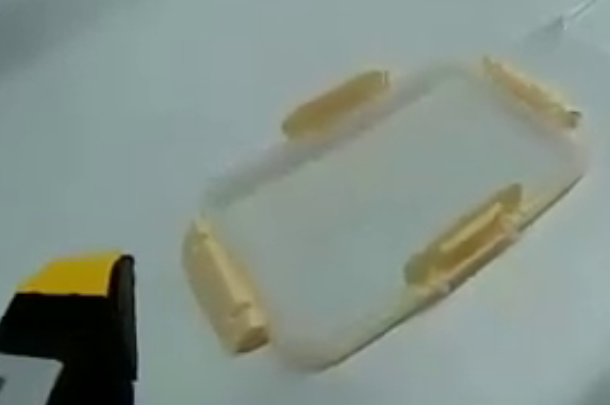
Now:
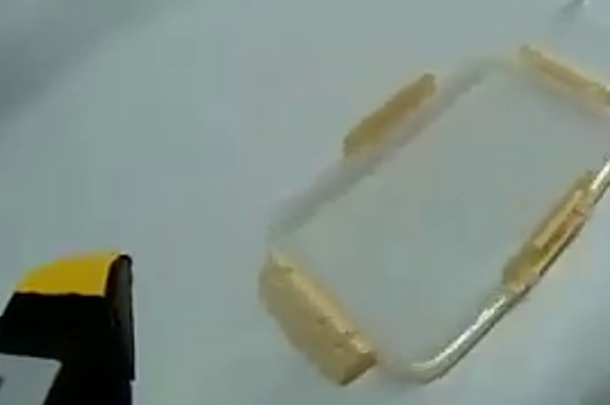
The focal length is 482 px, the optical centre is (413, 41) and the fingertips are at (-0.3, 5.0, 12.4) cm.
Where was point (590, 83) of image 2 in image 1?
[551, 101]
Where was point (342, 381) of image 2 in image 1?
[235, 352]
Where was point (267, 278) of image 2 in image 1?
[188, 244]
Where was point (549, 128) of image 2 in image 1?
[504, 141]
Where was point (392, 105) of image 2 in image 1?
[336, 96]
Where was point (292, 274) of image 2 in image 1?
[207, 240]
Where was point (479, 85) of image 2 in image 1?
[437, 89]
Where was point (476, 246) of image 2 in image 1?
[397, 244]
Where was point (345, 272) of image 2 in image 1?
[268, 251]
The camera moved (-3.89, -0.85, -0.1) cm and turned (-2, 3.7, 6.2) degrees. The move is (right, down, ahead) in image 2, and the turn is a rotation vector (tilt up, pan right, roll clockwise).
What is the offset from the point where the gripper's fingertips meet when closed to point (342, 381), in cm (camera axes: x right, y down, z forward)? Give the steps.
Same point in image 1: (235, 352)
Lens distortion: too large to triangulate
Depth ≈ 15.8 cm
Right of the camera ≈ -2.9 cm
Down from the camera ≈ 13.7 cm
Offset = (right, down, depth) - fingertips = (-2.9, 13.7, 15.8) - (-0.3, 5.0, 12.4) = (-2.6, 8.7, 3.4) cm
Between the fingers? no
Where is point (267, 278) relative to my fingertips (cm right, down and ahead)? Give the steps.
Same point in image 1: (188, 244)
Lens distortion: too large to triangulate
Depth ≈ 18.6 cm
Right of the camera ≈ -6.4 cm
Down from the camera ≈ 10.4 cm
Offset = (right, down, depth) - fingertips = (-6.4, 10.4, 18.6) - (-0.3, 5.0, 12.4) = (-6.1, 5.4, 6.2) cm
Between the fingers? no
